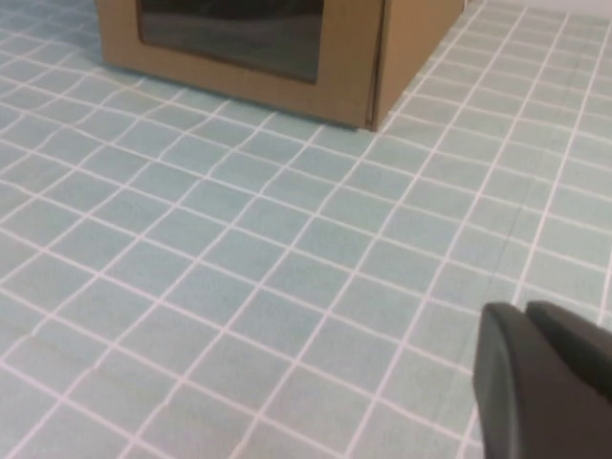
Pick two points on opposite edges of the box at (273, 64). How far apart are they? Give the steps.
Real span ≈ 29.8 cm
Endpoints: (114, 64), (422, 64)
Span in pixels = 422 - 114 = 308 px
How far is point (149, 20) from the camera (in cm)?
52.6
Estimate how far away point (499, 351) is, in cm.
10.1
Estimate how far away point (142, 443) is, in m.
0.287
